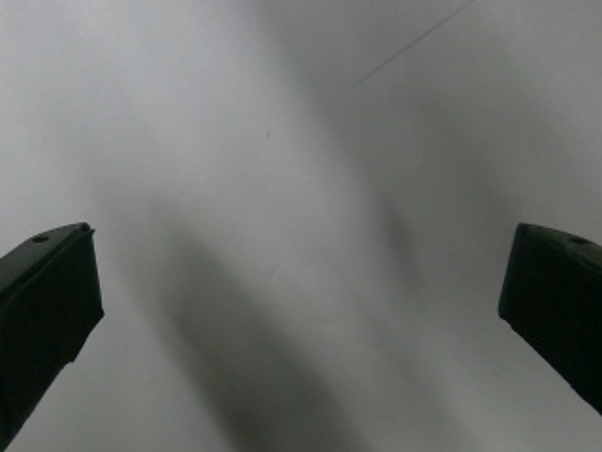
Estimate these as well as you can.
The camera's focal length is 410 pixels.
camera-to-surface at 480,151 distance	4.9 in.
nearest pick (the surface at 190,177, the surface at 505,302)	The surface at 505,302.
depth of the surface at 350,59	4.7 in.
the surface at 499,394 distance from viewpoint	5.2 in.
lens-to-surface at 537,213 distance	5.0 in.
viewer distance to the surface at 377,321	5.0 in.
